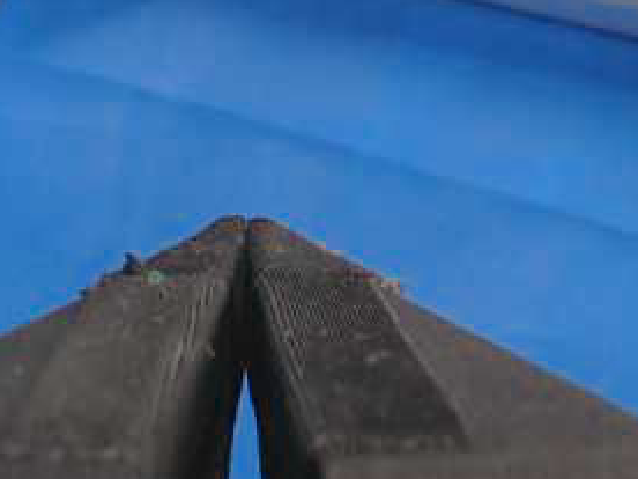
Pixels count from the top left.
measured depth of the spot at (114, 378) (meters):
0.093
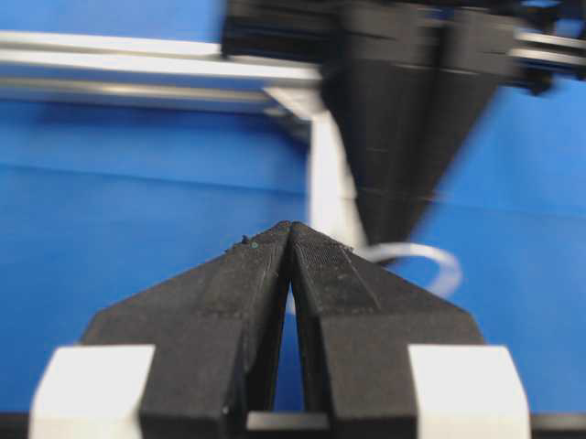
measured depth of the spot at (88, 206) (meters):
0.298
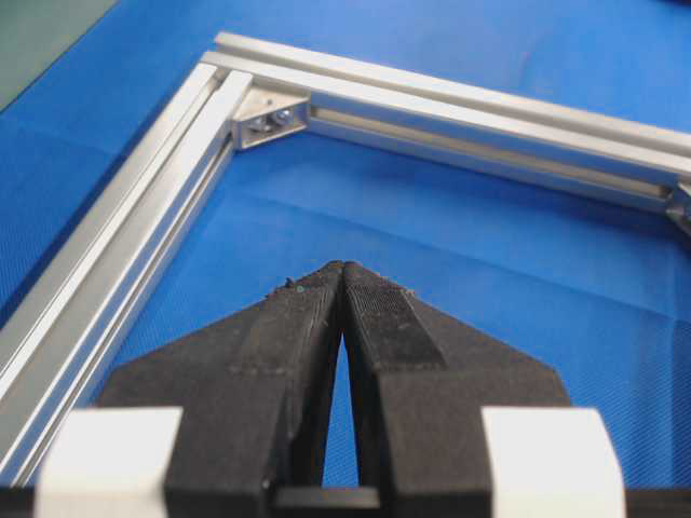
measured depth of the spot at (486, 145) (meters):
0.325
